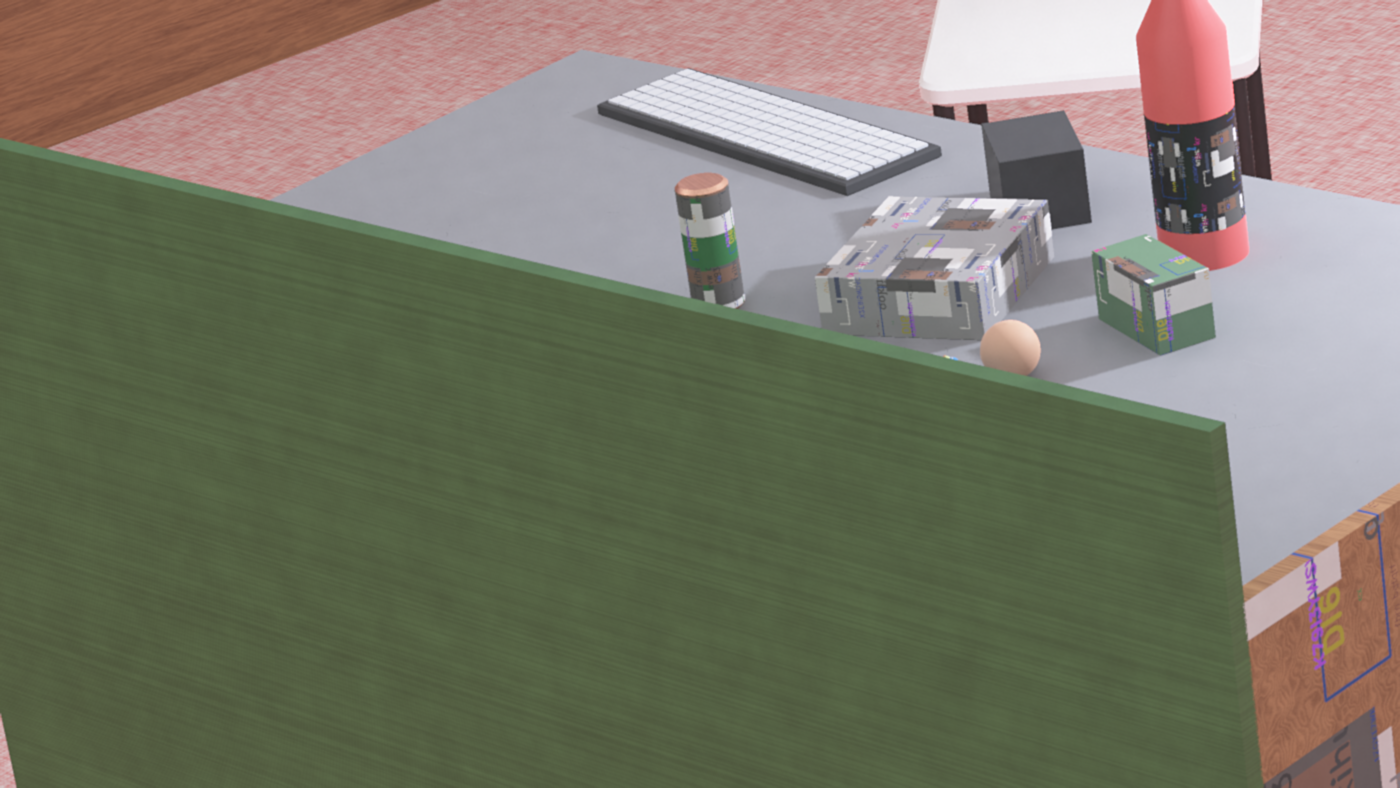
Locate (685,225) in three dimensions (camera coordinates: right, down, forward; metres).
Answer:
(-0.014, -0.165, 4.945)

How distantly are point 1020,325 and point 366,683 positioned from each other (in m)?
0.718

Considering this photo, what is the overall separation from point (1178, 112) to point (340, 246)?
836mm

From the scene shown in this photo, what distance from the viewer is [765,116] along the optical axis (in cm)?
542.5

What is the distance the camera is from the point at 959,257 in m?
4.864

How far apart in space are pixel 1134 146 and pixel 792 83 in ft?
2.256

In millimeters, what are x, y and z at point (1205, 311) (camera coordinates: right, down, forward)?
(475, -78, 4742)

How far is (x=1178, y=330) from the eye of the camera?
186.44 inches

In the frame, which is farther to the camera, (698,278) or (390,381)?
(698,278)

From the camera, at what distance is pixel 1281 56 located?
777.7 cm

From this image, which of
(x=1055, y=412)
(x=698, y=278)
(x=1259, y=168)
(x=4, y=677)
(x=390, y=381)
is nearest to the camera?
(x=1055, y=412)

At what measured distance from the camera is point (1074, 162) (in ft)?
16.521

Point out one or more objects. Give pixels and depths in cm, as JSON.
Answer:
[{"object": "ball", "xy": [1010, 347], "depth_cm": 469.7}]

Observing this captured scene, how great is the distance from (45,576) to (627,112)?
2.772 feet

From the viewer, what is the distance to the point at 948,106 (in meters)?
6.549

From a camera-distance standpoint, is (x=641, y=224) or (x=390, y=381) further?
(x=641, y=224)

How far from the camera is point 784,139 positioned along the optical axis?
210.74 inches

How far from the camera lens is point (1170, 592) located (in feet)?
13.197
